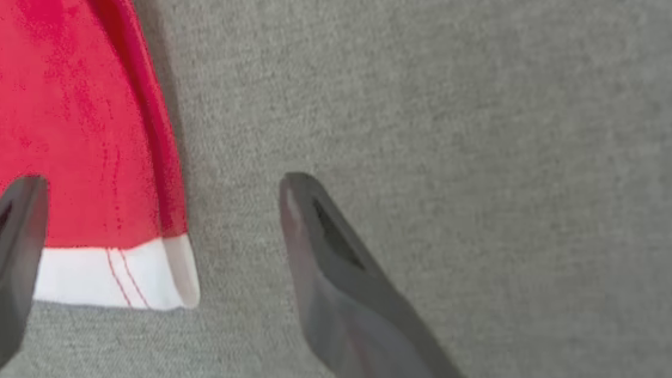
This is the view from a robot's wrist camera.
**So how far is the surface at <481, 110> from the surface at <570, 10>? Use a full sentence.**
The surface at <481, 110> and the surface at <570, 10> are 0.024 m apart.

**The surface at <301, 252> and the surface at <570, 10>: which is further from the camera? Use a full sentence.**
As for the surface at <301, 252> and the surface at <570, 10>, the farther away is the surface at <570, 10>.

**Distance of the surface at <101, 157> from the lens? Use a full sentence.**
Seen from the camera, the surface at <101, 157> lies at a depth of 0.137 m.

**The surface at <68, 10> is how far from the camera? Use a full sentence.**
Seen from the camera, the surface at <68, 10> lies at a depth of 0.129 m.

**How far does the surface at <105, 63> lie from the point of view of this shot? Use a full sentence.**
From the viewpoint of this photo, the surface at <105, 63> is 0.127 m away.

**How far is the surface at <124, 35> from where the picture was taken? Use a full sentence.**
The image puts the surface at <124, 35> at a depth of 0.129 m.

